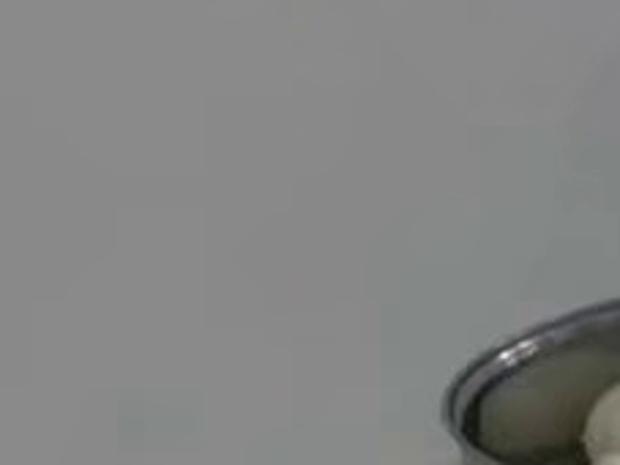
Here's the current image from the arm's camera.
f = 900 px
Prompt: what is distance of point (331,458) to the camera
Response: Approx. 715 mm

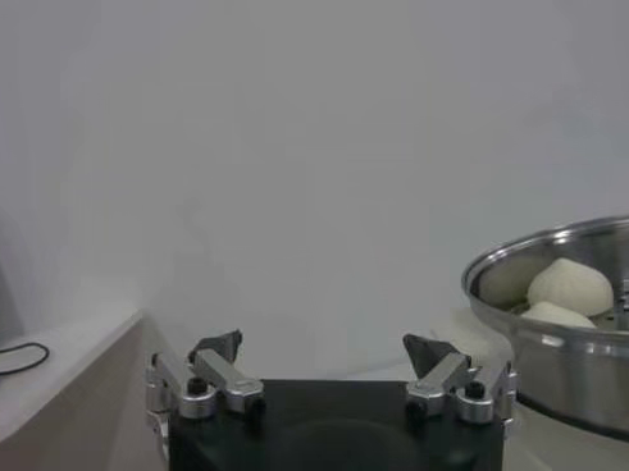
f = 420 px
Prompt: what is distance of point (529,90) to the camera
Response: Approx. 669 mm

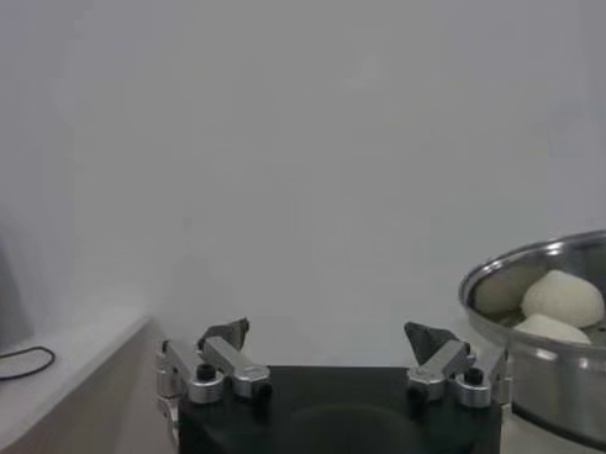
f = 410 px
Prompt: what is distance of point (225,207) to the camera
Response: Approx. 690 mm

